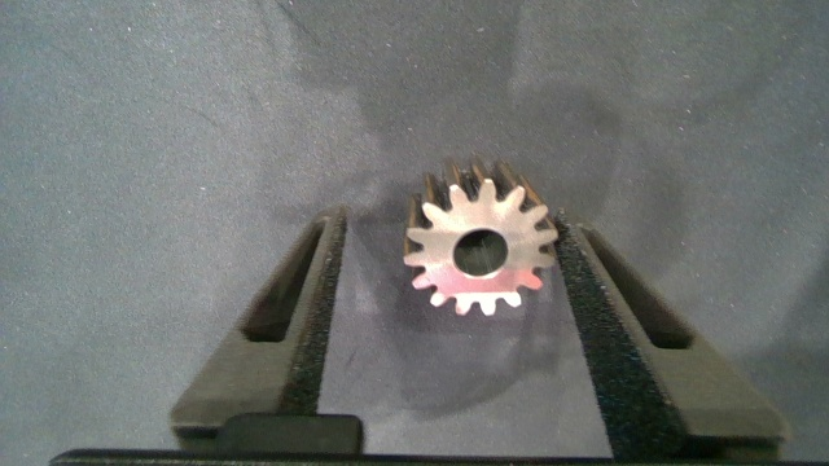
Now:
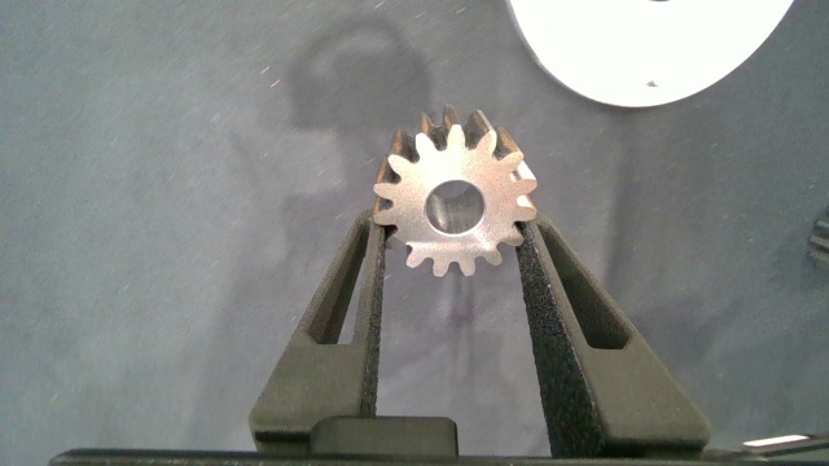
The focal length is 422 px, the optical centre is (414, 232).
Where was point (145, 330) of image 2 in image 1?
[95, 284]
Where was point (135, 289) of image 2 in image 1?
[76, 220]
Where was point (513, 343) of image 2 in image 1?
hidden
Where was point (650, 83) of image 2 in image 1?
out of view
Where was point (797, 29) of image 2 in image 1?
out of view
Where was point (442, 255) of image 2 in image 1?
moved
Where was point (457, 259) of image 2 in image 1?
moved
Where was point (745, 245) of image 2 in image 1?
out of view
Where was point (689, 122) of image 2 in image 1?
out of view
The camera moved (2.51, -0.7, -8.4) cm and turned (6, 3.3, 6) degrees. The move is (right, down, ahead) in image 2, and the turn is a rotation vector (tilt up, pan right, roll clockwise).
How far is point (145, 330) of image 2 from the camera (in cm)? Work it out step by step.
Same point in image 1: (95, 284)
Lens distortion: small
Corrected for the turn = (95, 284) rotated by (-6, -3.3, -6) degrees = (57, 370)
Parallax in x = 57 − 145 = -88 px
Pixels from centre = 57 − 414 = -357 px
Depth = (focal length × move right − pixels from centre × move ahead) / parallax = (422 × 2.51 − (-357) × (-8.4)) / (-88) = (1059.22 − 2998.8) / (-88) = -1939.58 / (-88) = 22.0 cm
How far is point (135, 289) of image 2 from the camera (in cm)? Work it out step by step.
Same point in image 1: (76, 220)
Lens distortion: small
Corrected for the turn = (76, 220) rotated by (-6, -3.3, -6) degrees = (35, 304)
Parallax in x = 35 − 135 = -100 px
Pixels from centre = 35 − 414 = -379 px
Depth = (focal length × move right − pixels from centre × move ahead) / parallax = (422 × 2.51 − (-379) × (-8.4)) / (-100) = (1059.22 − 3183.6) / (-100) = -2124.38 / (-100) = 21.2 cm
